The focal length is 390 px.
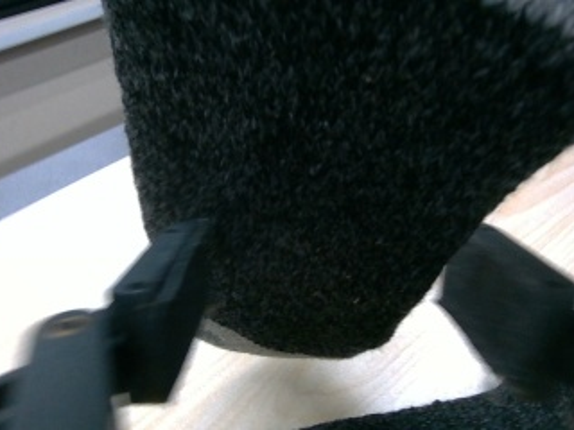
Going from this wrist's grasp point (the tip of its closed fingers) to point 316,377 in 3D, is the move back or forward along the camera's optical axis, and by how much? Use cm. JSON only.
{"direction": "forward", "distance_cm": 6.3}

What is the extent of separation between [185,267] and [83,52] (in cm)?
147.9

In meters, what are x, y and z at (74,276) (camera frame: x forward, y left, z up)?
(0.273, 0.148, -0.043)

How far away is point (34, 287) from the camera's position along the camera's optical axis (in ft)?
0.899

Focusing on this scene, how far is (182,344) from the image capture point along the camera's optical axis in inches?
2.94

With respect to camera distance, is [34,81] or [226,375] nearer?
[226,375]

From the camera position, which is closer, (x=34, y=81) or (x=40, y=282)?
(x=40, y=282)

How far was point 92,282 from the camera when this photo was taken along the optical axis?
263mm

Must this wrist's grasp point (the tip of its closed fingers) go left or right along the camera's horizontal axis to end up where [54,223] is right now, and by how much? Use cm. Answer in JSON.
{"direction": "left", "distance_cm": 21.2}

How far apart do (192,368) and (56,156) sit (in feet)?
5.507

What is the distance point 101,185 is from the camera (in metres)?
0.372

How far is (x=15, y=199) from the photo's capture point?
1.595 meters

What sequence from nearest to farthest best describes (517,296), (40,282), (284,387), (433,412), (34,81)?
(517,296)
(433,412)
(284,387)
(40,282)
(34,81)

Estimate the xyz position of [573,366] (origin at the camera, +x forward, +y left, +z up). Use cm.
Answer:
(6.4, -4.8, -2.6)

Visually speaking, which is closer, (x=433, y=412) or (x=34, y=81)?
(x=433, y=412)

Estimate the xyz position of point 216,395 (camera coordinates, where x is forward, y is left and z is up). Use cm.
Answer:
(18.0, 3.3, -8.4)

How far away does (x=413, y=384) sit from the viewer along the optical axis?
0.540 feet

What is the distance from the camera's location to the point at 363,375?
0.172 m

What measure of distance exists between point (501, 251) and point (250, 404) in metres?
0.136

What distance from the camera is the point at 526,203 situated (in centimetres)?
23.5

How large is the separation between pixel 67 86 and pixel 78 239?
1212 mm

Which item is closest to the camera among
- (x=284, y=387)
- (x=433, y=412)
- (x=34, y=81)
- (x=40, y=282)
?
(x=433, y=412)

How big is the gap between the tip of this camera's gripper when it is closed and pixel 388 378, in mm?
91

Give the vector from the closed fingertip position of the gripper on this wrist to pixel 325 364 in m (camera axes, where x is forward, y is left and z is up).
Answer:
(0.067, -0.006, -0.062)

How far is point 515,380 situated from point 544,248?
165 mm

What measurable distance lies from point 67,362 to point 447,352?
0.160 metres

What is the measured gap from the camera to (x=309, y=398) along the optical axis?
17.1 centimetres
